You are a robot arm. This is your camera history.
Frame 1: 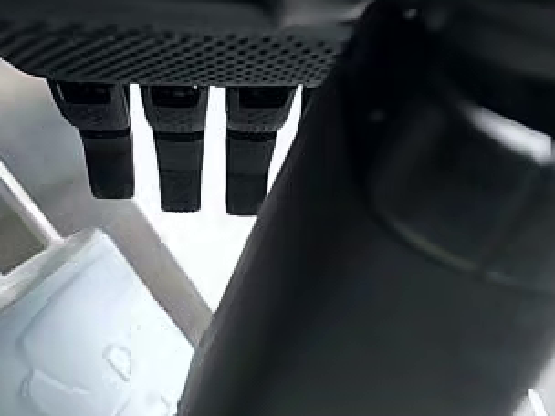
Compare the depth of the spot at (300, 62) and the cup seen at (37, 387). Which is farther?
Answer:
the cup seen at (37, 387)
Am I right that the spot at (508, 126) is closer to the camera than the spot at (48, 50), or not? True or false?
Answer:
true
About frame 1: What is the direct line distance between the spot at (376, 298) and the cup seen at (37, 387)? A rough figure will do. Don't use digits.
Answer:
eleven centimetres
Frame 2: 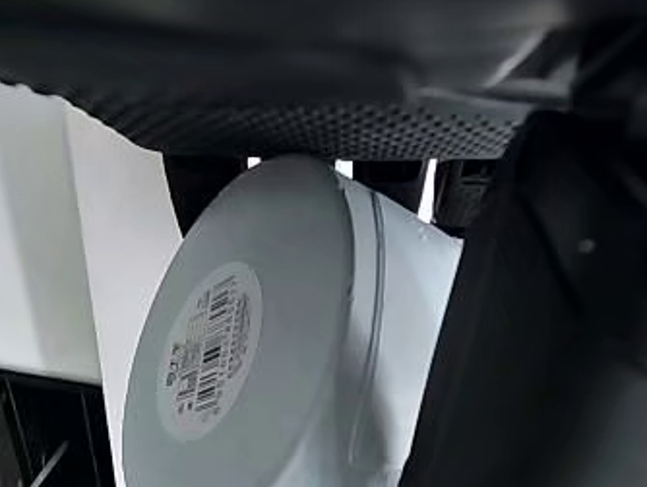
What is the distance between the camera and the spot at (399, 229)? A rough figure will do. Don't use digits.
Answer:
nine centimetres
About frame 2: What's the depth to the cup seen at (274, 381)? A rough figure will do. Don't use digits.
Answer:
eight centimetres
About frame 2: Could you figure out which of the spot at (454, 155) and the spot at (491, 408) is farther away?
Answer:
the spot at (454, 155)
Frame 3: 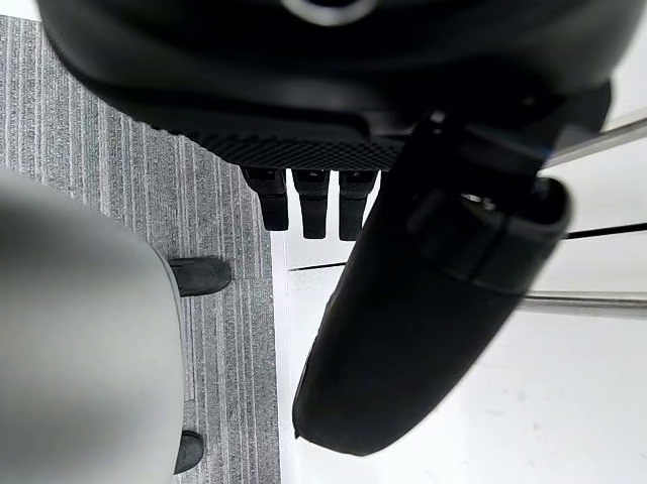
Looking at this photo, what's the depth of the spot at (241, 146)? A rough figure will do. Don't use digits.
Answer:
seven centimetres
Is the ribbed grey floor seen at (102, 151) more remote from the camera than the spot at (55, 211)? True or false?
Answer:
true
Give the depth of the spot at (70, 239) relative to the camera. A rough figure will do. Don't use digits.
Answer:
eleven centimetres
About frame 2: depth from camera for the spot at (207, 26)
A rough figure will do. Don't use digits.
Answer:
five centimetres
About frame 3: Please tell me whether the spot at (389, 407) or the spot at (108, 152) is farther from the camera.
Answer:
the spot at (108, 152)
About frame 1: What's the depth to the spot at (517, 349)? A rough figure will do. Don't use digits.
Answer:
five centimetres
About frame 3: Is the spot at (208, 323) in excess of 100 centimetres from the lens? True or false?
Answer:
false
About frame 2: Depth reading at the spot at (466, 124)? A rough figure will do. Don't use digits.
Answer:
eight centimetres
